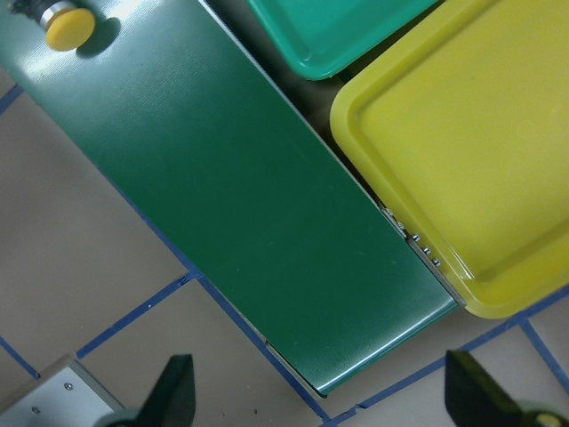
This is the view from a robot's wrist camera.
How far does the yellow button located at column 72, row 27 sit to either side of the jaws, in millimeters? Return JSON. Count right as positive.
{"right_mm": -165}

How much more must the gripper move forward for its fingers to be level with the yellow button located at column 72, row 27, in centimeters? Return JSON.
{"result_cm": 15.0}

